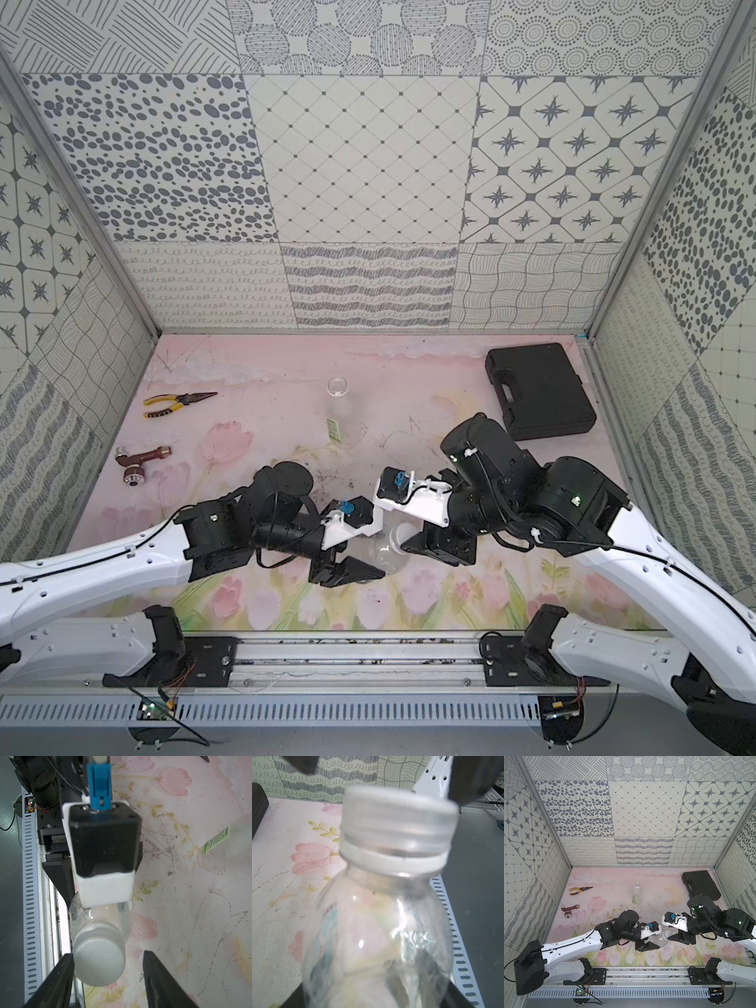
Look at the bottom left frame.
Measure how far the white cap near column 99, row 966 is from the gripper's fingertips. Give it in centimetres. 0.8 centimetres
